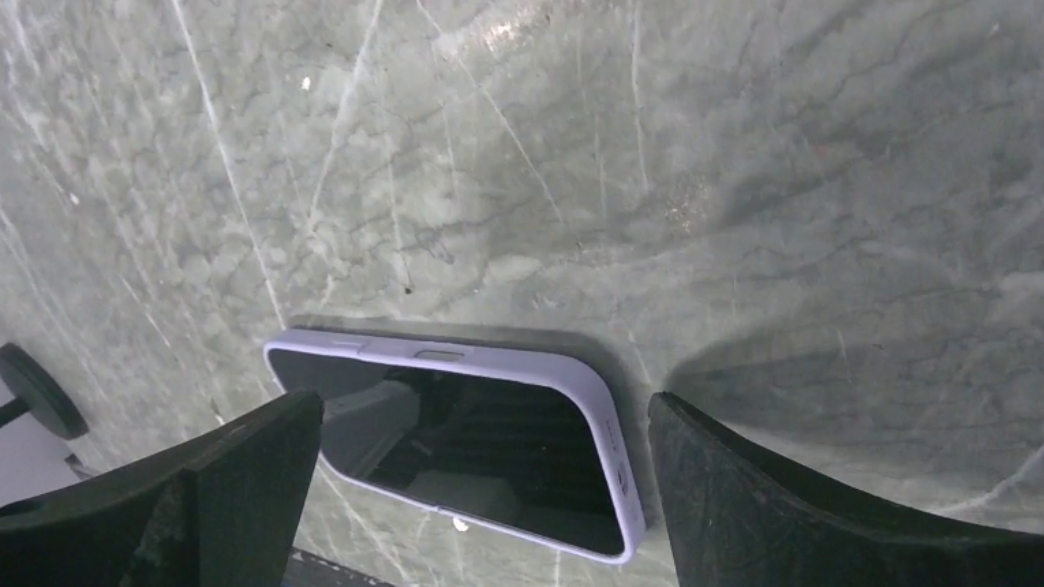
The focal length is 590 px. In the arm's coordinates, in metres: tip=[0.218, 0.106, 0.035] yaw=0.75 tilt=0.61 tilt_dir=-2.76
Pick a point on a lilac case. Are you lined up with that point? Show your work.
Lilac case: pixel (543, 369)
Going straight down, the gripper lands at: (522, 357)
Error right in the picture ≈ 0.007 m
Error up in the picture ≈ -0.001 m
Picture right, in the arm's axes = (cos(yaw), sin(yaw)) = (cos(0.75), sin(0.75)) = (0.732, 0.682)
Picture up, in the arm's axes = (-sin(yaw), cos(yaw)) = (-0.682, 0.732)
Move = error right × picture right + error up × picture up = 0.007 × (0.732, 0.682) + (-0.001) × (-0.682, 0.732) = (0.006, 0.004) m
Goal = tip + move = (0.218, 0.106) + (0.006, 0.004) = (0.224, 0.110) m
Distance to move = √(0.006² + 0.004²) = 0.007 m
Lined up (within 0.02 m)? 0.007 < 0.02, so yes
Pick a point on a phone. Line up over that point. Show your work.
Phone: pixel (471, 429)
Going straight down, the gripper lands at: (522, 357)
Error right in the picture ≈ -0.016 m
Error up in the picture ≈ -0.037 m
Picture right, in the arm's axes = (cos(yaw), sin(yaw)) = (cos(0.75), sin(0.75)) = (0.732, 0.682)
Picture up, in the arm's axes = (-sin(yaw), cos(yaw)) = (-0.682, 0.732)
Move = error right × picture right + error up × picture up = -0.016 × (0.732, 0.682) + (-0.037) × (-0.682, 0.732) = (0.014, -0.038) m
Goal = tip + move = (0.218, 0.106) + (0.014, -0.038) = (0.232, 0.068) m
Distance to move = √(0.014² + (-0.038)²) = 0.040 m
Already lined up (within 0.02 m)? 0.040 ≥ 0.02, so no
